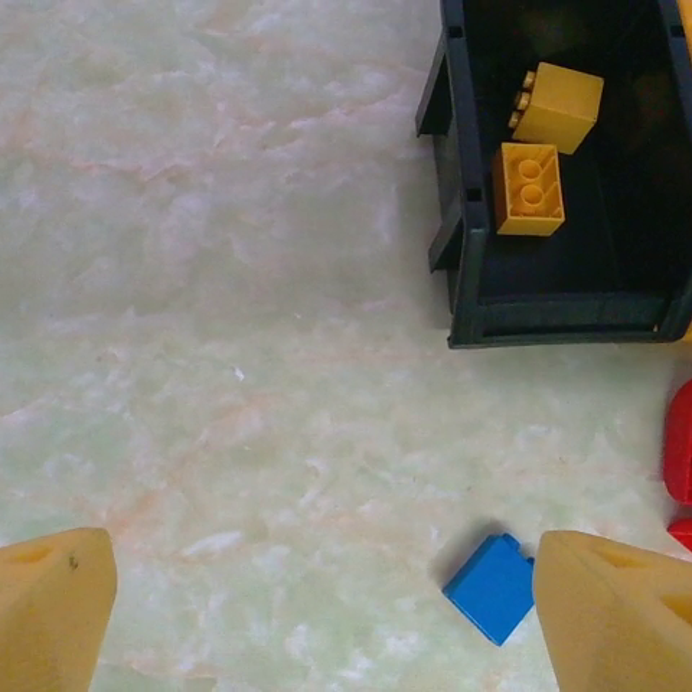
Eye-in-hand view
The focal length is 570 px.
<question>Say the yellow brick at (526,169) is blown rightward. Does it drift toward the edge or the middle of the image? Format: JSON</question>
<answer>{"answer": "the edge"}</answer>
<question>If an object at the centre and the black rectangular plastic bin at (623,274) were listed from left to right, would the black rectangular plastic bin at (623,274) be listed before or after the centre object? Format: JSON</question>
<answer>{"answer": "after"}</answer>
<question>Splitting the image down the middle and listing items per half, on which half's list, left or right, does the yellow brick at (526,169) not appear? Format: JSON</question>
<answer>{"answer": "left"}</answer>
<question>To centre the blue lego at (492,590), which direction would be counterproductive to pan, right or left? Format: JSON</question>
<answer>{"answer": "left"}</answer>
